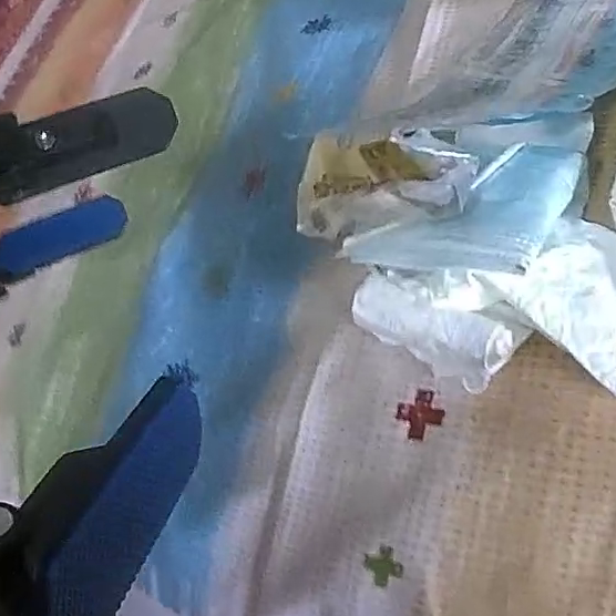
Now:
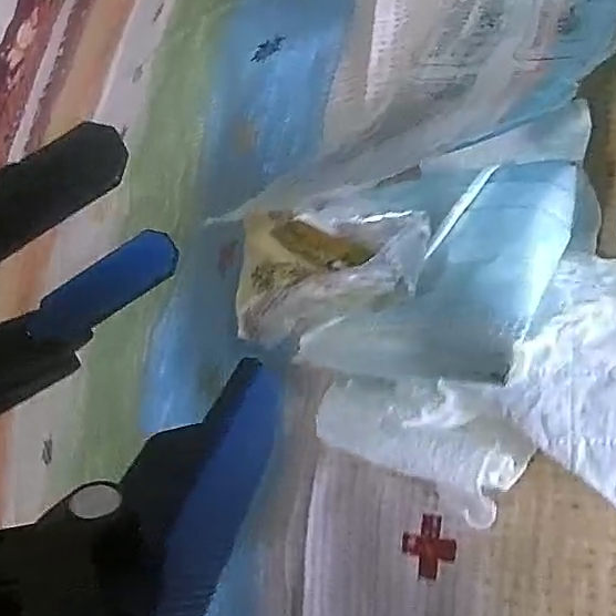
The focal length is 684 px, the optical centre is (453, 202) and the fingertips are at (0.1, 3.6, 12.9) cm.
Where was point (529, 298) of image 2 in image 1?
[543, 227]
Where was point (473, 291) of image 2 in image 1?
[502, 218]
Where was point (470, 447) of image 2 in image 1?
[482, 324]
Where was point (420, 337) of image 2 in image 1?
[458, 243]
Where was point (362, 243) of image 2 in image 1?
[427, 170]
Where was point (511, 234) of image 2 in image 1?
[535, 184]
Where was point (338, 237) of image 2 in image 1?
[411, 161]
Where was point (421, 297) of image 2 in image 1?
[464, 216]
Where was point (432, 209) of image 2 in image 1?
[480, 159]
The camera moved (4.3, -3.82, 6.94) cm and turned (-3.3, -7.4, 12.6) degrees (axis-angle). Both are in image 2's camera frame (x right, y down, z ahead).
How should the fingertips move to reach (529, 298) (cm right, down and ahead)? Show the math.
In image 1: (543, 227)
Lens distortion: small
With the camera's turn undone = (543, 227) rotated by (3.3, 7.4, -12.6) degrees = (633, 157)
Disparity in y = 157 - 298 = -141 px
Pixels from centre = 157 - 202 = -45 px
Depth = (focal length * move down - pixels from centre * move ahead) / disparity = (684 * (-3.82) - (-45) * 6.94) / (-141) = (-2612.88 - (-312.3)) / (-141) = -2300.58 / (-141) = 16.3 cm
Right of the camera = (x - centre x) * depth / focal length = (529 - 453) * 16.3 / 684 = 1.8 cm
Down from the camera = (y - centre y) * depth / focal length = (298 - 202) * 16.3 / 684 = 2.3 cm
Offset = (right, down, depth) - fingertips = (1.8, 2.3, 16.3) - (0.1, 3.6, 12.9) = (1.7, -1.3, 3.4) cm
Between the fingers? no
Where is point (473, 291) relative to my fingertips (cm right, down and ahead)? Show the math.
In image 1: (502, 218)
Lens distortion: small
With the camera's turn undone = (502, 218) rotated by (3.3, 7.4, -12.6) degrees = (590, 158)
Disparity in y = 158 - 291 = -133 px
Pixels from centre = 158 - 202 = -44 px
Depth = (focal length * move down - pixels from centre * move ahead) / disparity = (684 * (-3.82) - (-44) * 6.94) / (-133) = (-2612.88 - (-305.36)) / (-133) = -2307.52 / (-133) = 17.3 cm
Right of the camera = (x - centre x) * depth / focal length = (473 - 453) * 17.3 / 684 = 0.5 cm
Down from the camera = (y - centre y) * depth / focal length = (291 - 202) * 17.3 / 684 = 2.3 cm
Offset = (right, down, depth) - fingertips = (0.5, 2.3, 17.3) - (0.1, 3.6, 12.9) = (0.4, -1.3, 4.4) cm
Between the fingers? no
